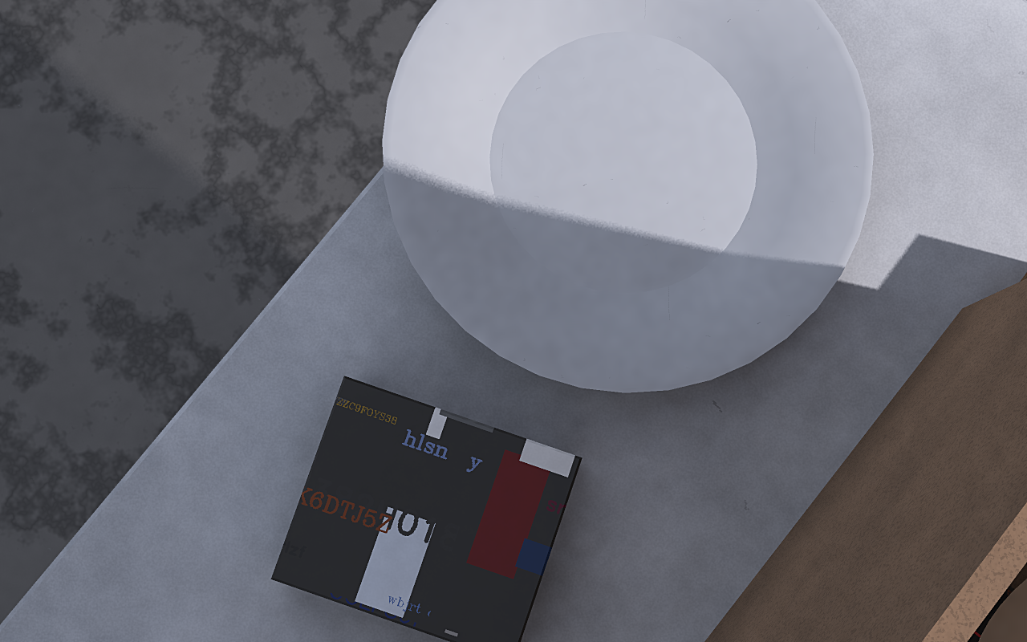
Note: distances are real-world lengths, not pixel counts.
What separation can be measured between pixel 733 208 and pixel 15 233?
908 mm

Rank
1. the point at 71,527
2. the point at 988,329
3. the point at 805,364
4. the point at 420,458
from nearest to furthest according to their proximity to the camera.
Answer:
the point at 988,329 → the point at 420,458 → the point at 805,364 → the point at 71,527

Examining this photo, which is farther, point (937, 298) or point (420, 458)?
point (937, 298)

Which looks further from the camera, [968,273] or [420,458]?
[968,273]

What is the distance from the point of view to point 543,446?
0.499 meters

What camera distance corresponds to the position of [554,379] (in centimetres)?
50.7

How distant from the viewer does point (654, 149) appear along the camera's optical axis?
0.538 metres

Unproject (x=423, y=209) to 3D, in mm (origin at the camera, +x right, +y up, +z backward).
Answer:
(-31, 38, -519)

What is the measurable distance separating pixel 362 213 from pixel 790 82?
0.519ft

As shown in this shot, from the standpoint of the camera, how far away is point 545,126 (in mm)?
538

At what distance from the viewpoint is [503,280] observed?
0.524 m

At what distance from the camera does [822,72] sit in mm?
527

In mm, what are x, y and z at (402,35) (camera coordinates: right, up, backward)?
(-97, 249, -1319)

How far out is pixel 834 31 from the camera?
525 mm

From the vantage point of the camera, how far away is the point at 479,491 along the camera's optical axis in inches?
19.56

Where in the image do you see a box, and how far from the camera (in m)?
(426, 518), 0.495 m

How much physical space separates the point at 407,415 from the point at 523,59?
5.36 inches

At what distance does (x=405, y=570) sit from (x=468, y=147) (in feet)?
0.490
